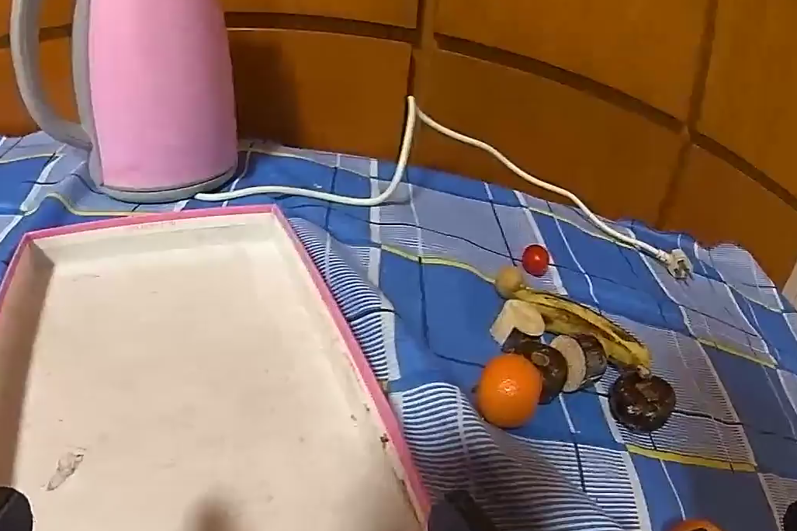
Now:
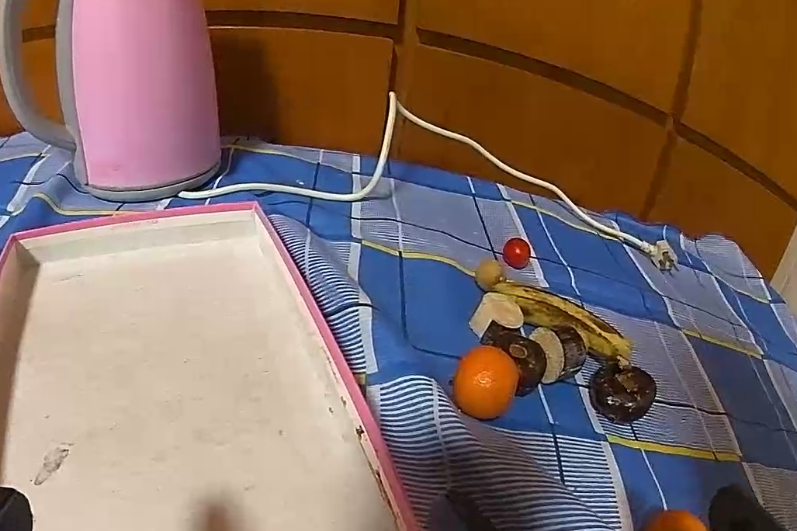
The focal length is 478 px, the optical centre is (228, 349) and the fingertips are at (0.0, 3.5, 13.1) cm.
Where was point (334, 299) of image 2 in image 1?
[355, 303]
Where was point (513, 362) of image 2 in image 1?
[536, 370]
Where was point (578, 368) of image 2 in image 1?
[598, 377]
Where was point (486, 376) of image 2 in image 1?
[510, 384]
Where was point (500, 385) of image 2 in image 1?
[524, 394]
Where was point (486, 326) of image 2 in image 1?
[507, 333]
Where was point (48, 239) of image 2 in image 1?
[63, 239]
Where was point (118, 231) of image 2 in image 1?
[134, 232]
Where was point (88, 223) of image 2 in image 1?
[104, 223]
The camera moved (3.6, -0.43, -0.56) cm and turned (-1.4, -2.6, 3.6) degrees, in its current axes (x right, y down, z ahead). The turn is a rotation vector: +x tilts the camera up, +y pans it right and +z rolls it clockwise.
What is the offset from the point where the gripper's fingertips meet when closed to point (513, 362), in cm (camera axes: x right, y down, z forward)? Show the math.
Same point in image 1: (536, 370)
Lens distortion: too large to triangulate
Depth by eye ~ 22.6 cm
Right of the camera ~ 15.4 cm
Down from the camera ~ 0.7 cm
Offset = (right, down, depth) - fingertips = (15.4, 0.7, 22.6) - (0.0, 3.5, 13.1) = (15.4, -2.8, 9.5) cm
Between the fingers? no
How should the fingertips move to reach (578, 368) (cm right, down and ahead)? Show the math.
Same point in image 1: (598, 377)
Lens distortion: too large to triangulate
Depth by eye ~ 24.6 cm
Right of the camera ~ 22.4 cm
Down from the camera ~ 1.2 cm
Offset = (right, down, depth) - fingertips = (22.4, 1.2, 24.6) - (0.0, 3.5, 13.1) = (22.4, -2.3, 11.5) cm
Between the fingers? no
